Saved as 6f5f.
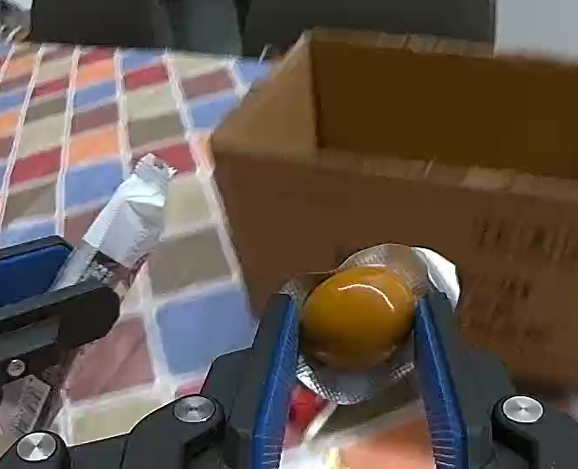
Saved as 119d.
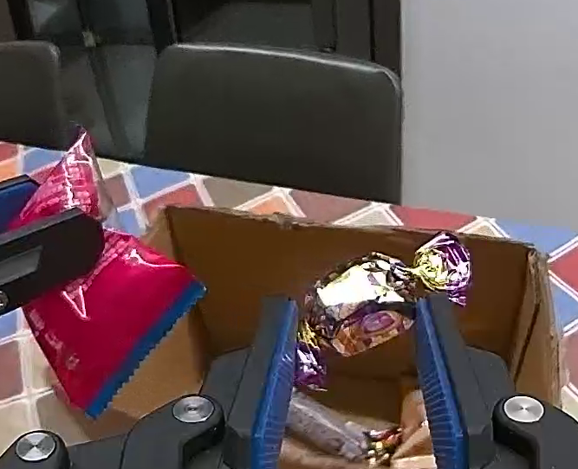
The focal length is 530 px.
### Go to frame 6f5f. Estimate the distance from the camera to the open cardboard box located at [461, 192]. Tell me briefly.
Estimated at 21.9 cm.

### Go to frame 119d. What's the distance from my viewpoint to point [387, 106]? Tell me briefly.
Estimated at 56.8 cm.

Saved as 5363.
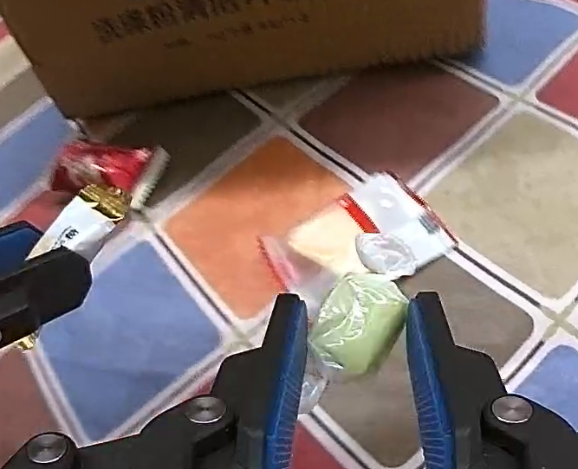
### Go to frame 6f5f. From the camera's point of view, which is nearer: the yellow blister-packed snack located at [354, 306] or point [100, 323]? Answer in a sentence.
Pretty sure it's the yellow blister-packed snack located at [354, 306].

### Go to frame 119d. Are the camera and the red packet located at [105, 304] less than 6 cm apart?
No.

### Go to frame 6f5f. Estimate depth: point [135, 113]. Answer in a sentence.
The camera is 62.7 cm from point [135, 113].

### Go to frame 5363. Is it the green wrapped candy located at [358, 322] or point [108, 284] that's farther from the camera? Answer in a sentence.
The more distant is point [108, 284].

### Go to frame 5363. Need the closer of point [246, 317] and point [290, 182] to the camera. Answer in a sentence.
Point [246, 317] is nearer the lens.

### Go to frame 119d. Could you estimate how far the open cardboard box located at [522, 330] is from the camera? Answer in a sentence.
I'd say 28.5 cm.

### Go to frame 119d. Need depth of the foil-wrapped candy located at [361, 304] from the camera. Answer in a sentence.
I'd estimate 12.3 cm.

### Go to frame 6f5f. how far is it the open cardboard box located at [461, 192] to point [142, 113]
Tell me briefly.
About 49.6 cm.

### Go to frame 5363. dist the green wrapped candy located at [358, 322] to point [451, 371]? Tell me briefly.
Somewhere around 3.4 cm.

